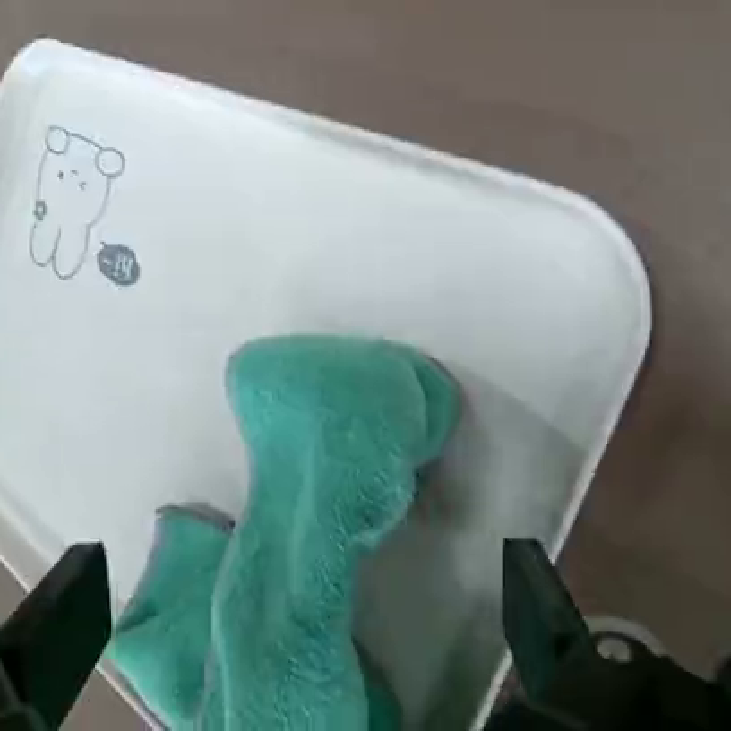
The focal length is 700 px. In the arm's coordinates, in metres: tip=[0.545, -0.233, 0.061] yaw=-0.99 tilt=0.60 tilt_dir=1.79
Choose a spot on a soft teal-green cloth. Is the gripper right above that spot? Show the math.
Soft teal-green cloth: at (341, 416)
Where the gripper would land: (346, 533)
Error right in the image ≈ -0.008 m
Error up in the image ≈ 0.028 m
Image right, in the arm's axes = (cos(yaw), sin(yaw)) = (cos(-0.99), sin(-0.99)) = (0.549, -0.836)
Image up, in the arm's axes = (-sin(yaw), cos(yaw)) = (0.836, 0.549)
Move = error right × image right + error up × image up = -0.008 × (0.549, -0.836) + 0.028 × (0.836, 0.549) = (0.019, 0.022) m
Target = tip + move = (0.545, -0.233) + (0.019, 0.022) = (0.564, -0.211) m
Distance to move = √(0.019² + 0.022²) = 0.029 m
Lined up (within 0.02 m)? 0.029 ≥ 0.02, so no
